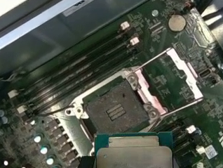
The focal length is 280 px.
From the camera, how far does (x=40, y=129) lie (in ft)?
1.08

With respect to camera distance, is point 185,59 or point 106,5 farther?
point 185,59

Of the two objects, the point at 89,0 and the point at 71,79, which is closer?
the point at 89,0

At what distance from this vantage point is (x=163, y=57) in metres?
0.32

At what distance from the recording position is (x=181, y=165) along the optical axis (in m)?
0.14

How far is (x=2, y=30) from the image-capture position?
179mm

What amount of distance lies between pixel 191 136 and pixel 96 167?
17.8 centimetres

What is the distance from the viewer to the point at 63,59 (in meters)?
0.33

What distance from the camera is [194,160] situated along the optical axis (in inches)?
11.50

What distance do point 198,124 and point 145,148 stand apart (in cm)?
18.1

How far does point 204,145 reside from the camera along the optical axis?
321mm

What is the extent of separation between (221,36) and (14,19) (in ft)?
0.82

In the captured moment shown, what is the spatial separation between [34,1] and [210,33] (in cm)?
21.9

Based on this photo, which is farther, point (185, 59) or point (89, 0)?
point (185, 59)

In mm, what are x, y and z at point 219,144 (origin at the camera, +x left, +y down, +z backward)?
(-123, 69, -321)

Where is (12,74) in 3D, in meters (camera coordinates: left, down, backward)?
(0.109, -0.010, -0.307)

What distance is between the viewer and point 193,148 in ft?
1.03

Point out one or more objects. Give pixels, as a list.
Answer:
- cpu cover (180, 62)
